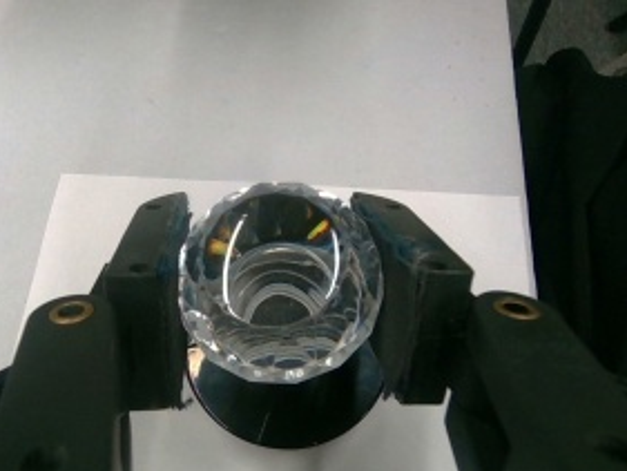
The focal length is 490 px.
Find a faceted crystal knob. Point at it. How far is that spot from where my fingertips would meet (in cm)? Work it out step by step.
Where the fingertips would meet: at (267, 247), depth ≈ 10.8 cm
Faceted crystal knob: at (280, 260), depth ≈ 9.3 cm
Ahead = object depth − fingertip depth = 9.3 − 10.8 = -1.5 cm
Right of the fingertips ≈ 0.2 cm
Down from the fingertips ≈ 0.3 cm
Distance = √(ahead² + right² + down²) = √((-1.5)² + 0.2² + 0.3²) = 1.5 cm
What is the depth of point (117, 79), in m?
0.18
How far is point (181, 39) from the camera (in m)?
0.18
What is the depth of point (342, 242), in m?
0.09
